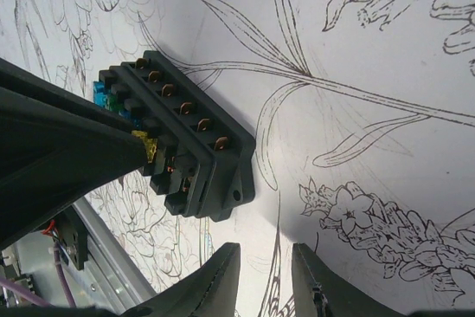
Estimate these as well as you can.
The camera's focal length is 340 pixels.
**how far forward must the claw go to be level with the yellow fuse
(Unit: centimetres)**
Around 4.5 cm

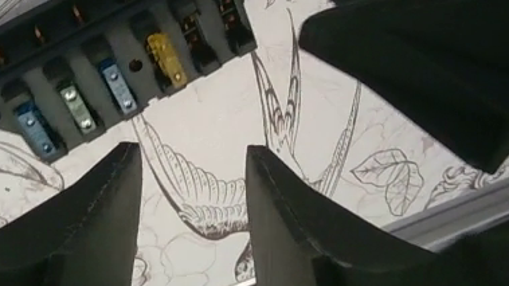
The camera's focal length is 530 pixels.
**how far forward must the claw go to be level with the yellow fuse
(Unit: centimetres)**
Around 4.8 cm

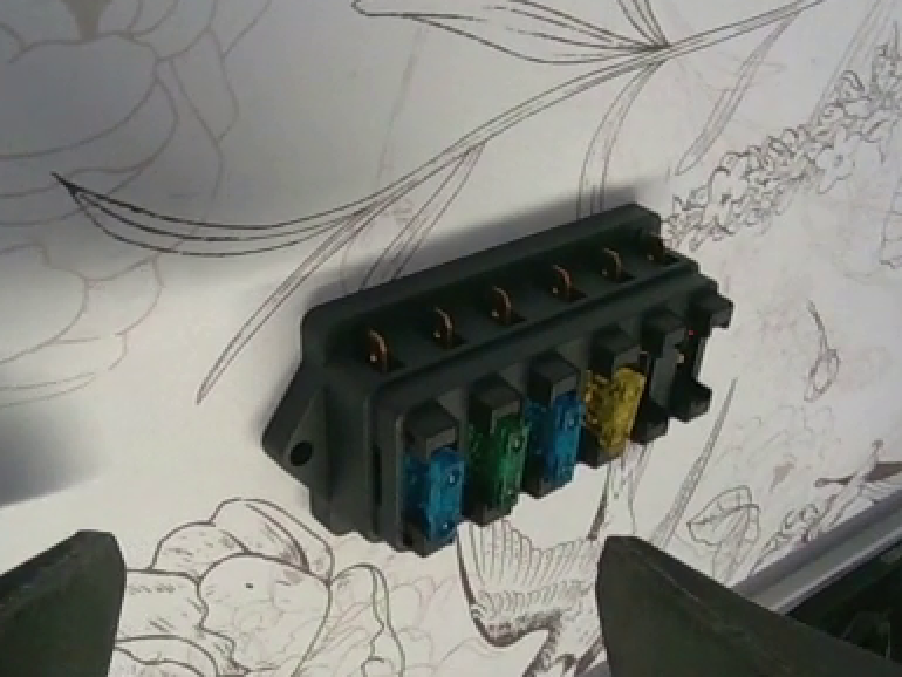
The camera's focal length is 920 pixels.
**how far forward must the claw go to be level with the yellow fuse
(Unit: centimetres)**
Around 4.4 cm

